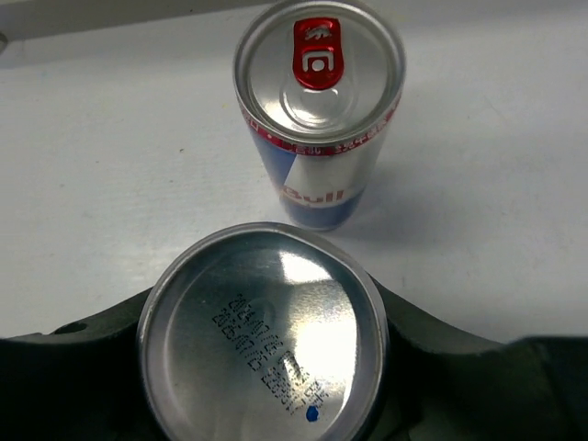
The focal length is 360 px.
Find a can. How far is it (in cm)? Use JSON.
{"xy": [319, 66], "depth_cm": 10.6}
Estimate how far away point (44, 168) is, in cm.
25.4
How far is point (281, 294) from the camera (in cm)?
8.4
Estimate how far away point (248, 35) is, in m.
0.111
